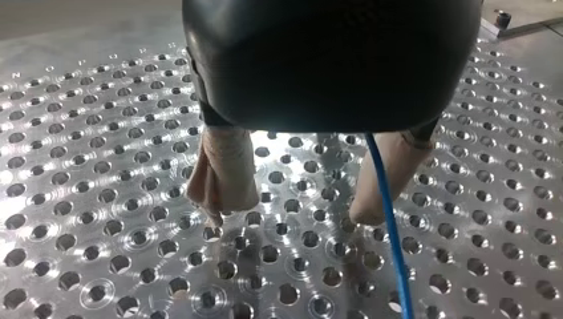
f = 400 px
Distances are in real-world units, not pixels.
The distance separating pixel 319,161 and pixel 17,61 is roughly 21.4 cm.
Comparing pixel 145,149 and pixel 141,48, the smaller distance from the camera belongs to pixel 145,149.
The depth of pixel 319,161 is 21.5 cm.
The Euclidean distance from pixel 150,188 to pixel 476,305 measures 15.6 cm.
